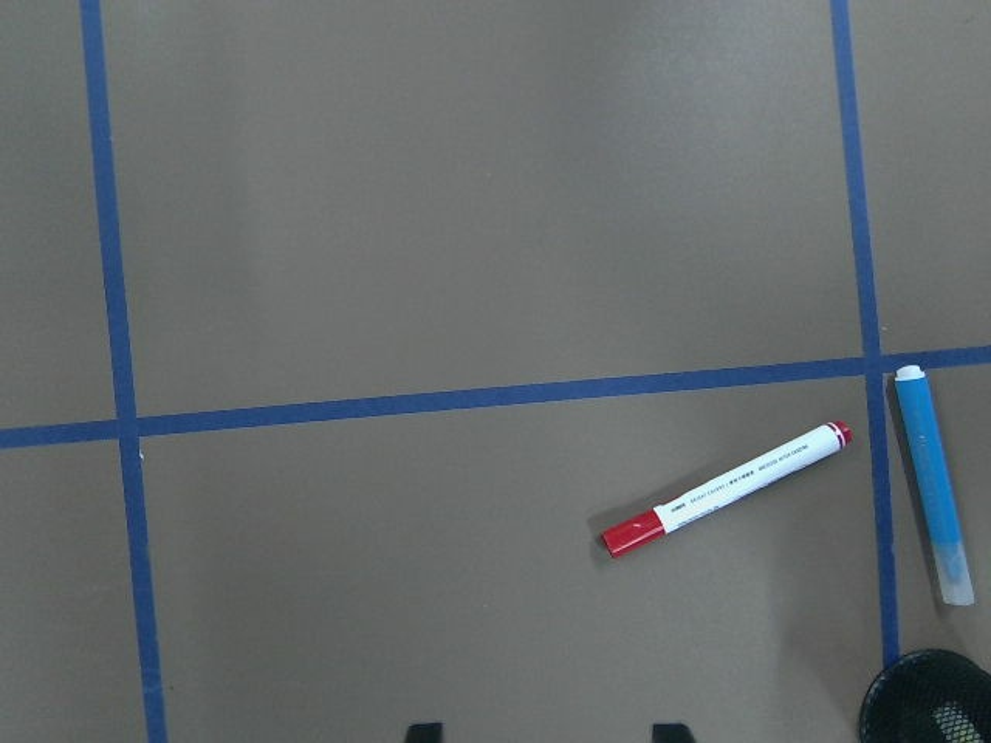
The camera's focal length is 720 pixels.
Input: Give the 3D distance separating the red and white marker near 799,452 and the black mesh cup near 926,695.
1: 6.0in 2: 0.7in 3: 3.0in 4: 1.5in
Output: 1
